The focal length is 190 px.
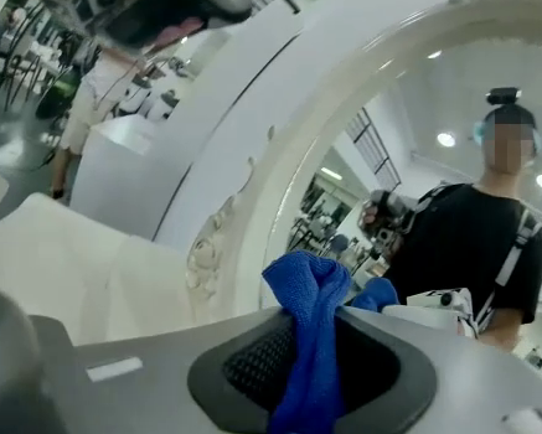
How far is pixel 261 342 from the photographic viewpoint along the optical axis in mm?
69

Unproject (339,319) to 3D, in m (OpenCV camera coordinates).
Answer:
(0.033, 0.053, 0.085)

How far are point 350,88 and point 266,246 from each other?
10.05 inches

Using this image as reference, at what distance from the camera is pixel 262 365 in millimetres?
70

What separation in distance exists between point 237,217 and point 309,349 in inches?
7.92

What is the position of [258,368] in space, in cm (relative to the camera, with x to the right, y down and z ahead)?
(-0.8, 6.3, 6.8)

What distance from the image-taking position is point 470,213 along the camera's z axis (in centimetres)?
33.2

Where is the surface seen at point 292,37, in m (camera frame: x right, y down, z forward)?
(0.066, -1.065, 0.854)

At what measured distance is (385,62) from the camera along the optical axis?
0.195 m

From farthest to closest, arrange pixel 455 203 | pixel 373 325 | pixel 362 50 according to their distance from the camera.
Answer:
1. pixel 455 203
2. pixel 362 50
3. pixel 373 325

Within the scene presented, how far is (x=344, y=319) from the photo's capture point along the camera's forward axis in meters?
0.081

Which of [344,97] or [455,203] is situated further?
[455,203]

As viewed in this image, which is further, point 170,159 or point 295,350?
point 170,159

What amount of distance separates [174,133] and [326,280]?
1142 mm

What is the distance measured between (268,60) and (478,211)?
4.006ft

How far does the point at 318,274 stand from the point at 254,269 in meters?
0.133

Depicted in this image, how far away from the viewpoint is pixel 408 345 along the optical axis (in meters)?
0.049

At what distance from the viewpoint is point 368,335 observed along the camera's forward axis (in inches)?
2.50

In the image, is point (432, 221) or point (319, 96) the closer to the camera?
point (319, 96)

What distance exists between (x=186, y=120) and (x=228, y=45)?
0.465m

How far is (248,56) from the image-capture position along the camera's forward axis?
0.860 m

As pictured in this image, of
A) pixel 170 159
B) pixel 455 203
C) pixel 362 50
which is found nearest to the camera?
pixel 362 50

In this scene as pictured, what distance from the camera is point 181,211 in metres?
1.046
